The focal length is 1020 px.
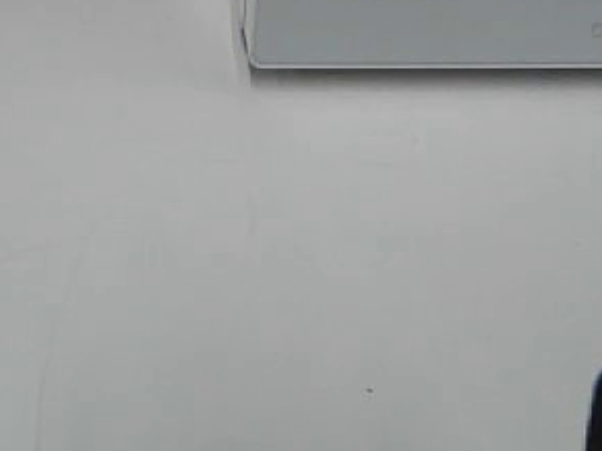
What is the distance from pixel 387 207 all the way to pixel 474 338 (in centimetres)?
7.7

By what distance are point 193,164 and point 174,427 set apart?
144mm

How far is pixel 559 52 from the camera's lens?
1.752 feet

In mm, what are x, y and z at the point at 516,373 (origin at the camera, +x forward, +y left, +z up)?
(423, -86, -60)

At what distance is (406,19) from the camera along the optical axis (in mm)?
506

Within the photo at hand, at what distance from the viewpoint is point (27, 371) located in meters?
0.398

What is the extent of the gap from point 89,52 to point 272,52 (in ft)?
0.327

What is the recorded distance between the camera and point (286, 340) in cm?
42.2

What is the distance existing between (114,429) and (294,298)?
9.8 cm

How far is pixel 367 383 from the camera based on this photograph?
41.2 cm

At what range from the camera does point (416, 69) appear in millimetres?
546

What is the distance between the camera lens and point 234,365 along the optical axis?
41.0cm

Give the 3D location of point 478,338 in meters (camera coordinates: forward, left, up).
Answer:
(0.433, -0.073, -0.047)

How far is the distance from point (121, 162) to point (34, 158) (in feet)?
0.137

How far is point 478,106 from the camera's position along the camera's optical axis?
53.0 centimetres

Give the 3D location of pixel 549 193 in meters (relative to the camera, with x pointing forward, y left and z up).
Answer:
(0.493, -0.114, 0.015)

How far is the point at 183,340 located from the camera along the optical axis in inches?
16.37
